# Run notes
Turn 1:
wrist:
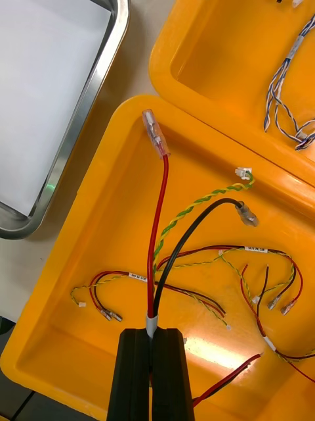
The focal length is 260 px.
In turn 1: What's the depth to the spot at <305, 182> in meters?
around 0.197 metres
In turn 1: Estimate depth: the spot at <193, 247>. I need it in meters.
around 0.281 metres
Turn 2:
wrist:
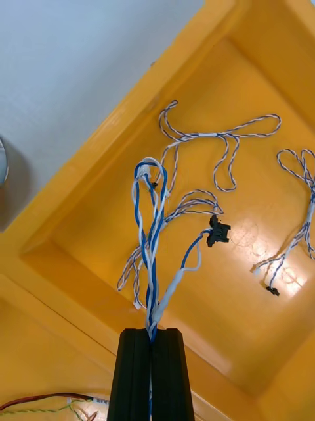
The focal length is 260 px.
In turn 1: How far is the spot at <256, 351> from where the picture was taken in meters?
around 0.313 metres
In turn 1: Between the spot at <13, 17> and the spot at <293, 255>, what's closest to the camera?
the spot at <13, 17>
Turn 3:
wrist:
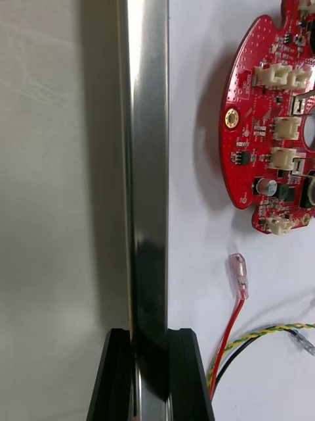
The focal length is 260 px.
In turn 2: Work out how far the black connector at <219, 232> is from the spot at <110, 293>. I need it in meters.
around 0.126 metres
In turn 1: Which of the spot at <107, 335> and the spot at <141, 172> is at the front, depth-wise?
the spot at <141, 172>
